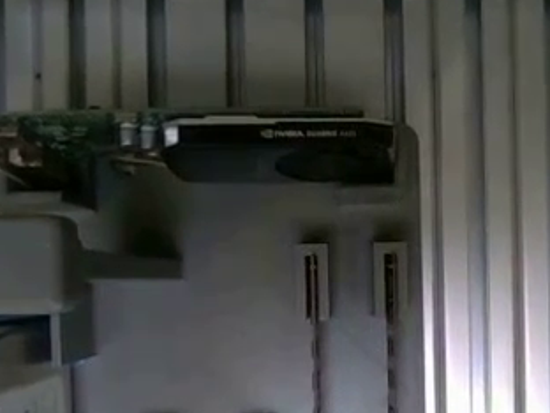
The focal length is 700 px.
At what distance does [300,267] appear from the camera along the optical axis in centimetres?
31.7

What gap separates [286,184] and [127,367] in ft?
0.38

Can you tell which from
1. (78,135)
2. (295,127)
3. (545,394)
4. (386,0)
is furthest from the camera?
(386,0)

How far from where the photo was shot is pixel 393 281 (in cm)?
31.7

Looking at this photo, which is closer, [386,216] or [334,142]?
[334,142]

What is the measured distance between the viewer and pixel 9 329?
293mm

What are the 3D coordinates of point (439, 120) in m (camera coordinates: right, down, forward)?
(0.081, -0.042, 0.342)

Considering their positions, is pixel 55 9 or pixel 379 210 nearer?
pixel 379 210

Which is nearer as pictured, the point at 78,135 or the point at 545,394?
the point at 78,135

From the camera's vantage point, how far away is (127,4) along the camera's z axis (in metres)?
0.37

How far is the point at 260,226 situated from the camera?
339 millimetres

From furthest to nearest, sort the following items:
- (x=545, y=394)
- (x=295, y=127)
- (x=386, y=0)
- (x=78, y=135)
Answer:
1. (x=386, y=0)
2. (x=545, y=394)
3. (x=78, y=135)
4. (x=295, y=127)

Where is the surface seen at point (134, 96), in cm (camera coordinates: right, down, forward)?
(-6.8, -5.3, 36.1)

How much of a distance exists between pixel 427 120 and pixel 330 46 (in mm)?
60

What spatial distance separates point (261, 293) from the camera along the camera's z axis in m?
0.34

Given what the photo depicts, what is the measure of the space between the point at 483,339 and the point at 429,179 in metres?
0.08

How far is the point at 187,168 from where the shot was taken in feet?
0.97

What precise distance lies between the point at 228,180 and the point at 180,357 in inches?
3.58

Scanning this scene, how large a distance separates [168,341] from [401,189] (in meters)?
0.13

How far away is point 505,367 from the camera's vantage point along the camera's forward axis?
0.33 meters

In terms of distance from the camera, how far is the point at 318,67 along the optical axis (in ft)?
1.16

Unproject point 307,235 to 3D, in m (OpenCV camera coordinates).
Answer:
(0.016, 0.014, 0.336)

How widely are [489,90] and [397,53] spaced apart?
4.9cm
